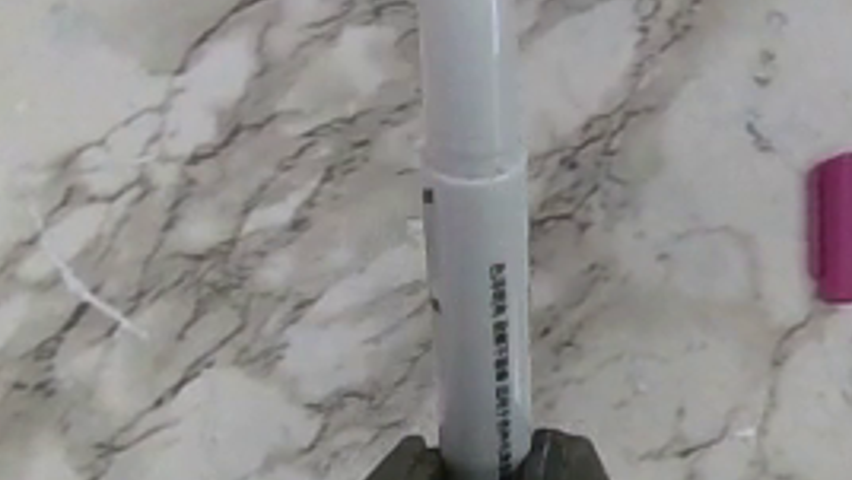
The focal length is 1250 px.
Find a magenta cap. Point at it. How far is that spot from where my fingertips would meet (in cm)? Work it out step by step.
Where the fingertips would meet: pixel (485, 464), depth ≈ 14.9 cm
Magenta cap: pixel (834, 179), depth ≈ 34.3 cm
Ahead = object depth − fingertip depth = 34.3 − 14.9 = 19.4 cm
Right of the fingertips ≈ 8.6 cm
Down from the fingertips ≈ -5.4 cm
Straight-line distance = √(ahead² + right² + down²) = √(19.4² + 8.6² + (-5.4)²) = 21.9 cm
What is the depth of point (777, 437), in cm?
33.7
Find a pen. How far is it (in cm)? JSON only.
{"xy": [475, 150], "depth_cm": 11.3}
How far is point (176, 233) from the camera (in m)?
0.29
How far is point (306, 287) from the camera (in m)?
0.30
